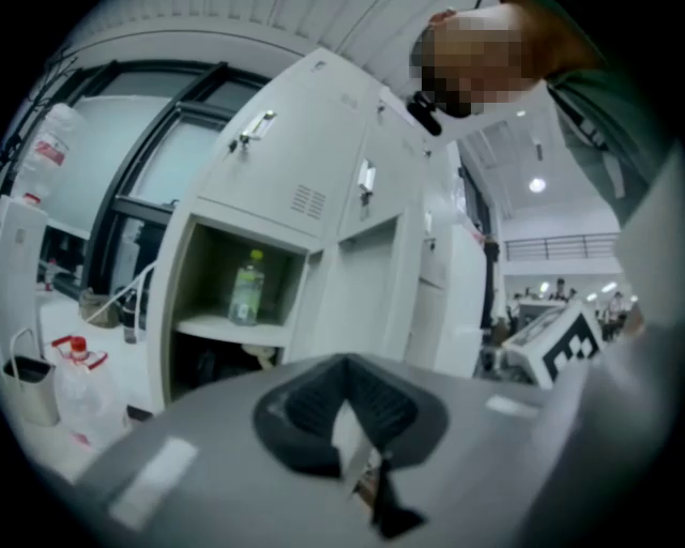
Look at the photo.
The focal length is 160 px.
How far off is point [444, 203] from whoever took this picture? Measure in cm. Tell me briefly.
From where the picture was taken, point [444, 203] is about 66 cm away.
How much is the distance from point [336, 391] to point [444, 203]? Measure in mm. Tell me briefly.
From point [336, 391] to point [444, 203] it is 852 mm.
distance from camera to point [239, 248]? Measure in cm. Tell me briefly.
In camera coordinates, point [239, 248] has a depth of 43 cm.
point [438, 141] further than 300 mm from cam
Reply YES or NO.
YES
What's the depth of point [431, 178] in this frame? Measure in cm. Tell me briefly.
Along the camera's viewing axis, point [431, 178] is 61 cm out.
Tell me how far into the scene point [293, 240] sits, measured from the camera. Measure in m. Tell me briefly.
The depth of point [293, 240] is 0.30 m.
